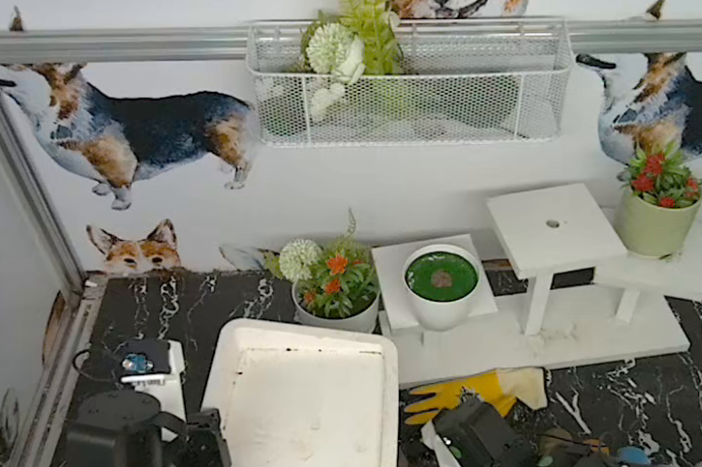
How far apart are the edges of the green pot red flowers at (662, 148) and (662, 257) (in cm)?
16.2
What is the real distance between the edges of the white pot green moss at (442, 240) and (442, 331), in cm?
11.9
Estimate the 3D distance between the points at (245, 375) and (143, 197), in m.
0.493
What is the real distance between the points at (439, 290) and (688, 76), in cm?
48.7
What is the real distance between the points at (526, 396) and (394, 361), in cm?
31.3
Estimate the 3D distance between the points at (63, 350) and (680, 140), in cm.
103.2
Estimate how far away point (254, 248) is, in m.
1.239
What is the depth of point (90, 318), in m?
1.210
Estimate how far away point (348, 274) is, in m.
0.985
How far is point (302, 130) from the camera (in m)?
0.910
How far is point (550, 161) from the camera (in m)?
1.110
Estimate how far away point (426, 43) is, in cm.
93.0
